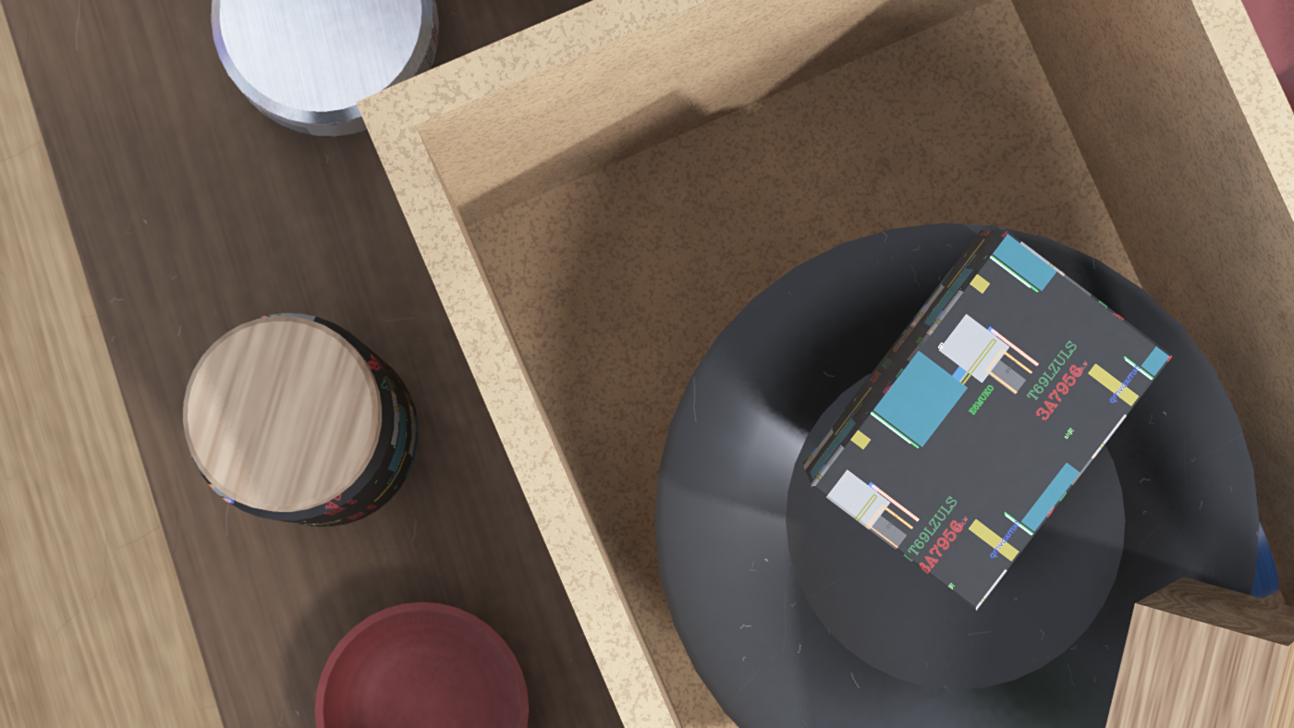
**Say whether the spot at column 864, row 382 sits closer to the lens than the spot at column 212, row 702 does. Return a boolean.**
true

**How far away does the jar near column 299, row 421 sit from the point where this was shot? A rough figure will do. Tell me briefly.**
Somewhere near 838 mm.

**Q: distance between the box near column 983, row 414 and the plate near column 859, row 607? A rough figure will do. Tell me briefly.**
Best guess: 129 mm.

